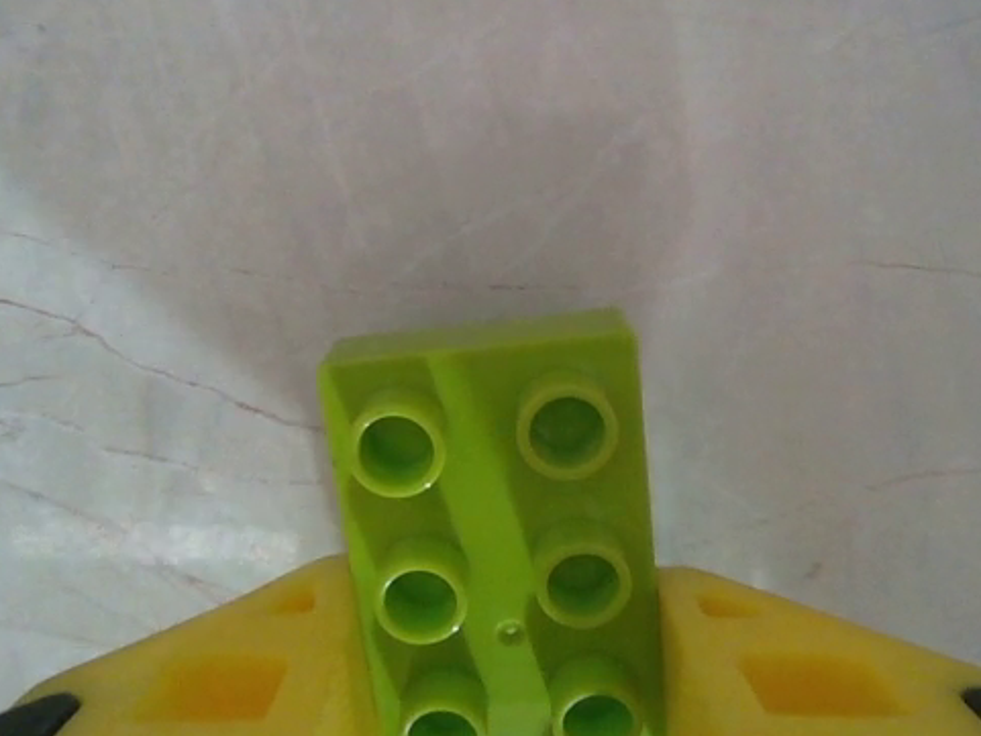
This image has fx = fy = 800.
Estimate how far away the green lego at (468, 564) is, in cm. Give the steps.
Actual size ≈ 3.0 cm
Endpoints: (353, 575), (652, 549)
Size in pixels = √((652 − 353)² + (575 − 549)²) = 300 px
Distance = focal length × actual size ÷ size in pixels = 800 × 3.0 ÷ 300 = 8.0 cm
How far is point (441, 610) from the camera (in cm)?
8.1
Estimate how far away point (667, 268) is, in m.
0.099
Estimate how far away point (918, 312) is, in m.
0.099
